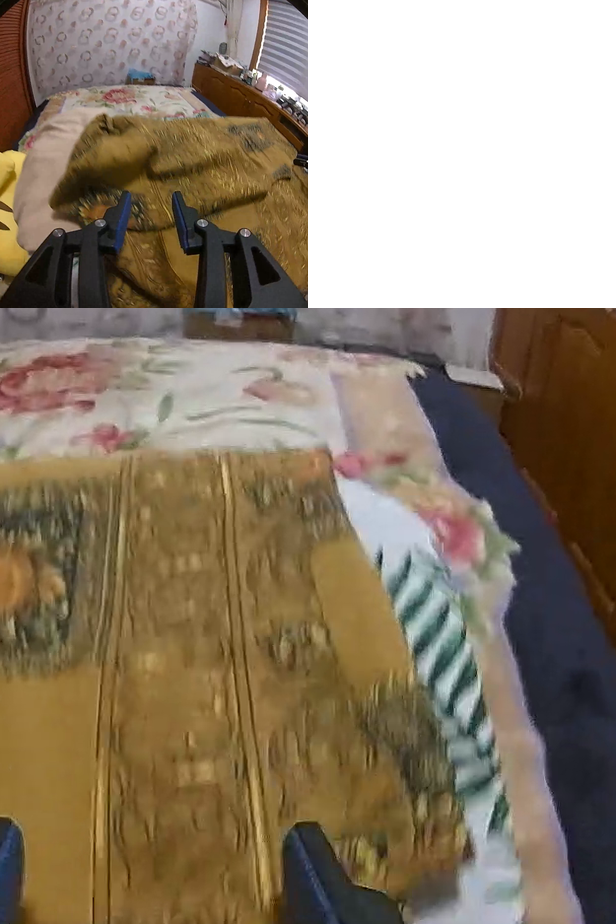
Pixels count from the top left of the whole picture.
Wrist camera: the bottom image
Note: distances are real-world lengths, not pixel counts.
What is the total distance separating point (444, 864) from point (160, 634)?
0.106m

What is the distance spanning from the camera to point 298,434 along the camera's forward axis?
0.945 meters

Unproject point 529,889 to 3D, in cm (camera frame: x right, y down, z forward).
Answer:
(18.5, 20.2, 42.1)

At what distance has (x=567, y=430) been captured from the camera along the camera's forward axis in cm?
156.3

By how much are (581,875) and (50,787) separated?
450 mm

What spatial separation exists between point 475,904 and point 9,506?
0.705 feet

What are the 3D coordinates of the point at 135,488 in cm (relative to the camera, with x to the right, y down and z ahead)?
(-6.6, -5.2, 23.1)

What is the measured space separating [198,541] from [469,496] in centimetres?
71.1

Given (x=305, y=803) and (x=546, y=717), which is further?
(x=546, y=717)

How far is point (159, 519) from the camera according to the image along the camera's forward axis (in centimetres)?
22.2

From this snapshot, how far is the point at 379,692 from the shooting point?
17.2cm

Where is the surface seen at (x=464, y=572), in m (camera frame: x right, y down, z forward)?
(0.190, -0.053, 0.715)

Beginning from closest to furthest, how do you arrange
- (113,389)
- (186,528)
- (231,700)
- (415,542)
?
(231,700) < (186,528) < (415,542) < (113,389)

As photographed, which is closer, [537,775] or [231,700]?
[231,700]

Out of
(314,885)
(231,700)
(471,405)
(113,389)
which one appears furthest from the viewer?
(471,405)

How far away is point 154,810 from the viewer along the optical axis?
0.451 ft

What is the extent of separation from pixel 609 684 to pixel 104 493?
1.910ft

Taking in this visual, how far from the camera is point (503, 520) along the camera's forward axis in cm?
81.9

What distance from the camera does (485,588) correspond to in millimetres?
695

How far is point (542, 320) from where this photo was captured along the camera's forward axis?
1616 mm

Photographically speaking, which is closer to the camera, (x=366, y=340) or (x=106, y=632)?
(x=106, y=632)

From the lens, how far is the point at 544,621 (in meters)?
0.666

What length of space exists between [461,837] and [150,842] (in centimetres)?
7.6
